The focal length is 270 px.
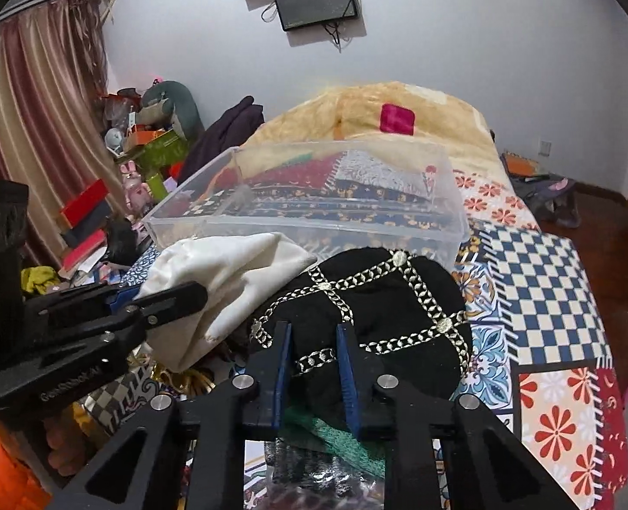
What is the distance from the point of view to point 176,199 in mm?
238

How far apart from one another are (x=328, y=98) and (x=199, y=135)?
51.22 inches

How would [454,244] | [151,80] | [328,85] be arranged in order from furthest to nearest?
[151,80] → [328,85] → [454,244]

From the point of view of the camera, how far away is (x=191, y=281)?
143 millimetres

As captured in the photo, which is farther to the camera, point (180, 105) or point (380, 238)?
point (180, 105)

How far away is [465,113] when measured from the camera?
56.0 cm

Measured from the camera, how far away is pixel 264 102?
1416 mm

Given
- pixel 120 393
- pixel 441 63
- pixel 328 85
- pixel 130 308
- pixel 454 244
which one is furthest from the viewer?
pixel 328 85

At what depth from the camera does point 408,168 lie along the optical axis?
0.26 m

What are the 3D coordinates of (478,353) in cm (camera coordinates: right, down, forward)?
(11.3, 6.7, 15.0)

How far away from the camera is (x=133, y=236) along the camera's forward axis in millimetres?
727

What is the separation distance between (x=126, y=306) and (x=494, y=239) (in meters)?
0.30

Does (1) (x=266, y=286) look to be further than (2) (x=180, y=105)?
No

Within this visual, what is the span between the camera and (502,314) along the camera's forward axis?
0.17 meters

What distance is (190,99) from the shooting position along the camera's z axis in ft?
4.64

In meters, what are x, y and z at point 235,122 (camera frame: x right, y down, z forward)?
(-0.268, -0.458, 0.818)

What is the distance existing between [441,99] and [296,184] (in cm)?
55.3

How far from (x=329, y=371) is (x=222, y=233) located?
0.13 metres

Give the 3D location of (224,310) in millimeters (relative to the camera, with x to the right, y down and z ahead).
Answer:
(-53, 33, 150)

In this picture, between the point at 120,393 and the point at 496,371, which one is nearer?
the point at 496,371

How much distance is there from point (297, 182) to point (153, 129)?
1.76 meters

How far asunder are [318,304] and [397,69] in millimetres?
1442

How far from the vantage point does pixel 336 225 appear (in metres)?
0.15
